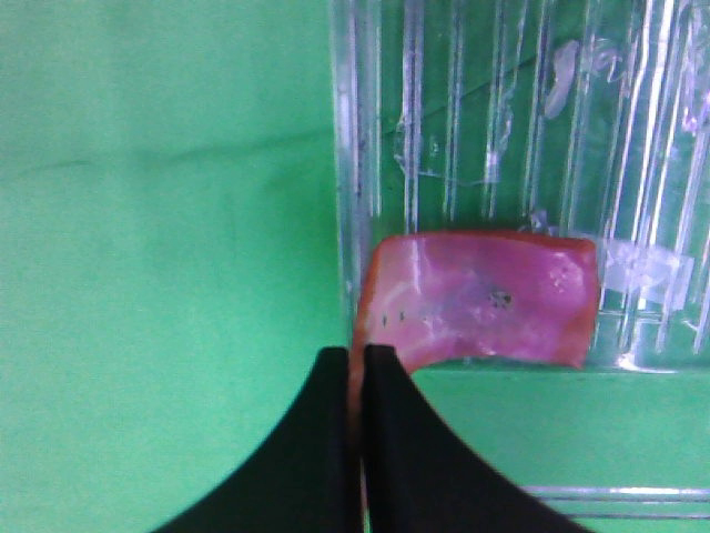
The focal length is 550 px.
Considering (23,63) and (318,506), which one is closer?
(318,506)

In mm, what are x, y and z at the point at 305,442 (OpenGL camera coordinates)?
(-7, -29, -80)

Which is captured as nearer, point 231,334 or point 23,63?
point 23,63

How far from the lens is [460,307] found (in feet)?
0.53

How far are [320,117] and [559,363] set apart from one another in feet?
0.33

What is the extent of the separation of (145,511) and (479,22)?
201mm

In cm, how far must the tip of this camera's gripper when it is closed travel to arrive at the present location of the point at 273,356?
6.4

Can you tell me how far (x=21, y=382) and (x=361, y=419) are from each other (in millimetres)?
139

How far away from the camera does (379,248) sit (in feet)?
0.49

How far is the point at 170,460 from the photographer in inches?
7.72

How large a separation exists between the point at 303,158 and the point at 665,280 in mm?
111

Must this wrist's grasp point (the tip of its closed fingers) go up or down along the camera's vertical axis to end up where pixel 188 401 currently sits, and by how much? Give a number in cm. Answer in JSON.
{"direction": "down", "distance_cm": 2.2}

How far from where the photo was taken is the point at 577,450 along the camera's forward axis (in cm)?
18.6

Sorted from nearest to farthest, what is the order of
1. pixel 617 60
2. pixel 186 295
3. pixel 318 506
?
pixel 318 506, pixel 617 60, pixel 186 295

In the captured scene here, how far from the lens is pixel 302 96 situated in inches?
5.87

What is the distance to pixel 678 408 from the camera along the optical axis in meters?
0.18

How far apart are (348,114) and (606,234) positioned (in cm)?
8.1

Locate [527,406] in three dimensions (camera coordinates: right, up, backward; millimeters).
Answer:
(57, -54, -181)

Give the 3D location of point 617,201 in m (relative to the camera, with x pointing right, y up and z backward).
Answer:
(0.074, 0.011, -0.155)

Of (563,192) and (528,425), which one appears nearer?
(563,192)

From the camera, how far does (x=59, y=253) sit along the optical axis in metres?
0.17

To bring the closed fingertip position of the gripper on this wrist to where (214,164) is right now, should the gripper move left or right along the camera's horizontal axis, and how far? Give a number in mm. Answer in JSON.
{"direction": "left", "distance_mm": 39}

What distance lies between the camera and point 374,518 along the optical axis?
9.7 cm

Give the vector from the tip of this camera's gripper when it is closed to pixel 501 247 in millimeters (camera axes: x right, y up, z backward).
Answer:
(42, 30, -32)

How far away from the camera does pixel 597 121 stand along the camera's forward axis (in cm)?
14.8

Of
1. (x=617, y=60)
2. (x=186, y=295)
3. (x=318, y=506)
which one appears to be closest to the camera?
(x=318, y=506)

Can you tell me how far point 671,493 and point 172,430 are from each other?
174 mm
